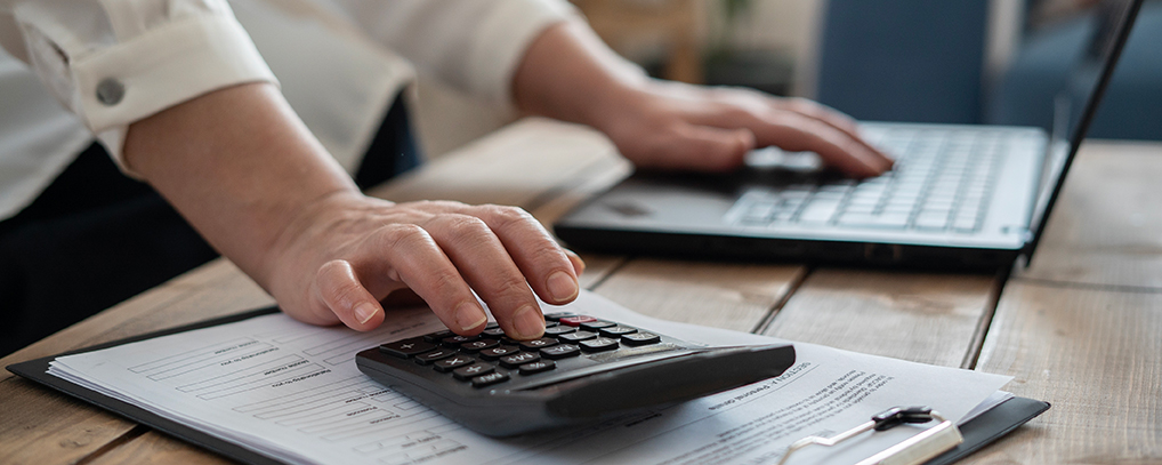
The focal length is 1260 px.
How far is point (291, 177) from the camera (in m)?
0.56
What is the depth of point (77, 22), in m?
0.56
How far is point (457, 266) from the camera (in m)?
0.50
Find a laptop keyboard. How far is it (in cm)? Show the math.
Position in the image: (900, 193)
Opposite edges: (727, 216), (999, 162)
Apparent size = √((999 - 727)² + (216 - 162)²) = 277 px
True size ≈ 15.3 cm
Distance from the camera = focal length · true size / apparent size = 1260 · 15.3 / 277 = 69.6 cm
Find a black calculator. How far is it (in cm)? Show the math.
Position in the image: (562, 373)
Opposite edges: (360, 369), (791, 361)
Apparent size = √((791 - 360)² + (369 - 361)²) = 431 px
True size ≈ 14.6 cm
Distance from the camera = focal length · true size / apparent size = 1260 · 14.6 / 431 = 42.7 cm
